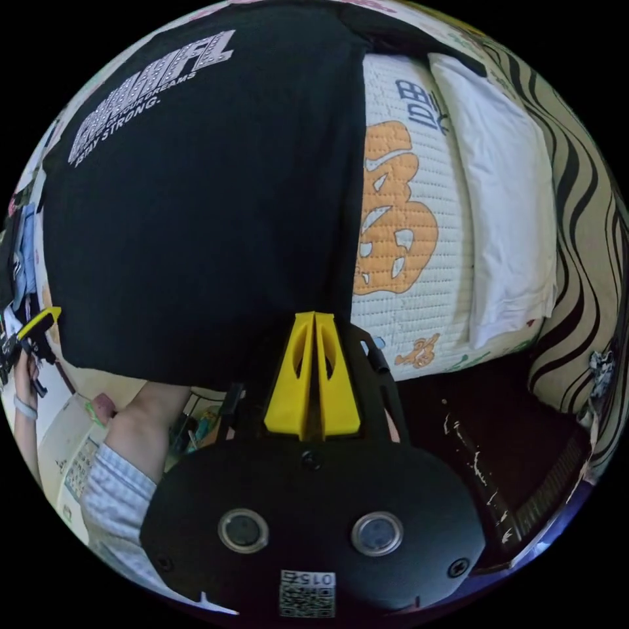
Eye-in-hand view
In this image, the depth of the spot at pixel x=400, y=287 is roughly 14 centimeters.
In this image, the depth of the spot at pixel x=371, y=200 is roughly 11 centimeters.
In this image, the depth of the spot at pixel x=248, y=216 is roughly 10 centimeters.
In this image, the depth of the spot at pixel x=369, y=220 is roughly 11 centimeters.
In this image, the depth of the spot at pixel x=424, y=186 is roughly 10 centimeters.
